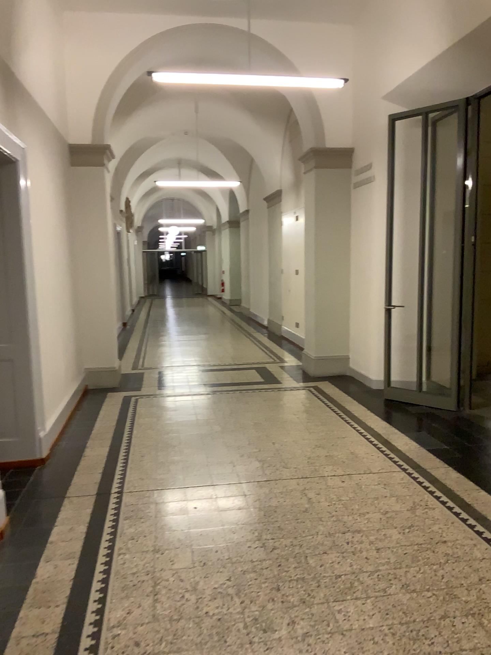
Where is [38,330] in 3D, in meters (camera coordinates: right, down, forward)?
(-1.86, 0.09, 4.88)

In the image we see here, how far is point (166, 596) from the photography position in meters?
2.56

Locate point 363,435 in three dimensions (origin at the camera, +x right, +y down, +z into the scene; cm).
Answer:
(106, 102, 482)

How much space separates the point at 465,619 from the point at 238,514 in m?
1.42

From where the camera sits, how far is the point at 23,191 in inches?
159

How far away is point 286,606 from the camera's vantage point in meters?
2.48

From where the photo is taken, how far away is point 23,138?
13.2 ft

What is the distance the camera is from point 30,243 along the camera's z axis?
4246 millimetres

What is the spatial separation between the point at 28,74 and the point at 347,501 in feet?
13.3

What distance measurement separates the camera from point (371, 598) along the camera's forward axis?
2523 millimetres

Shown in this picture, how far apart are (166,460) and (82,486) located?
73 centimetres

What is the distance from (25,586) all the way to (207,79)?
3564 millimetres

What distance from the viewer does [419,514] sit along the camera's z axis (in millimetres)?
3312

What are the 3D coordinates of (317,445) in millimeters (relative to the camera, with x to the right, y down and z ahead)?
(617, 1060, 4590)

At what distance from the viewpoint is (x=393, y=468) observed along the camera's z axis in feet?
13.3

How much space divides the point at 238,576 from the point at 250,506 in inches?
30.2

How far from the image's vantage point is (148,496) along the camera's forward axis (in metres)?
3.64
